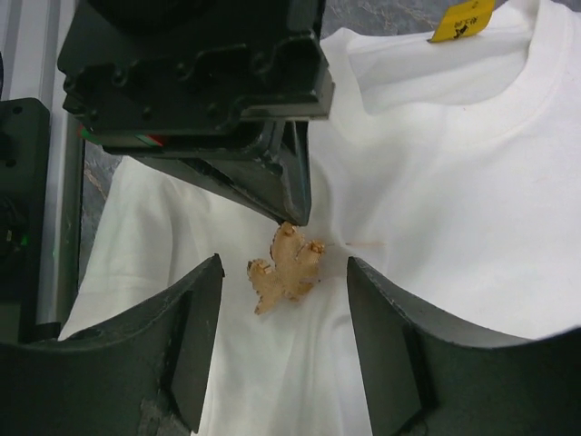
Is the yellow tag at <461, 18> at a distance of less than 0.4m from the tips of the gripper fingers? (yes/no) Yes.
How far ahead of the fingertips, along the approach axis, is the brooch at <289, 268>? The fingertips would draw even with the brooch at <289, 268> after a forward move of 1cm.
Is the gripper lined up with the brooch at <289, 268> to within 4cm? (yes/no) Yes.
